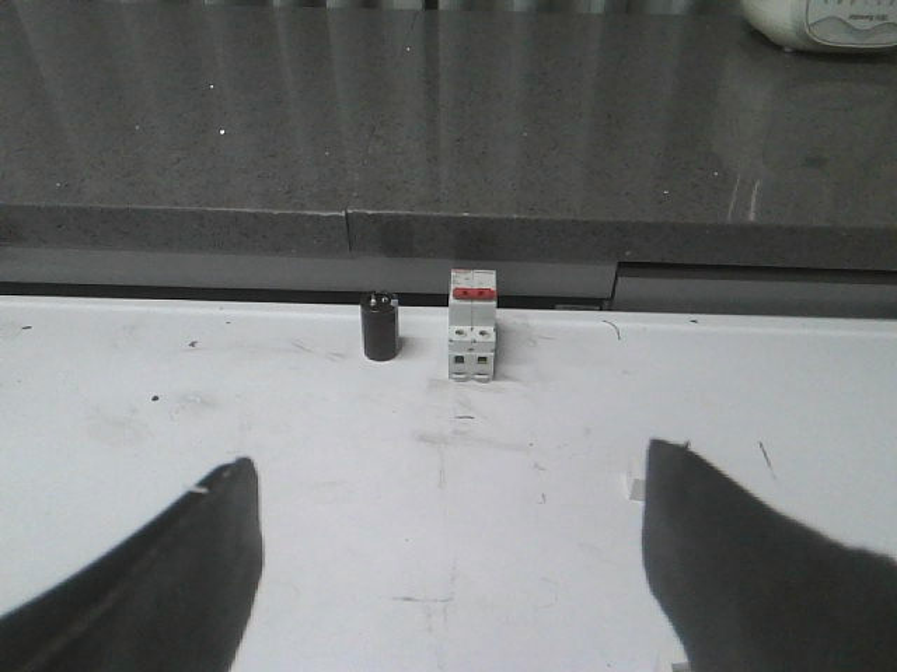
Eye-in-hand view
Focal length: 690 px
Does the dark cylinder near (379, 304) measure less than 6cm from side to side? -> Yes
Tell me how long the dark cylinder near (379, 304) is, end to end. (Unit: centimeters) Round it. -> 6
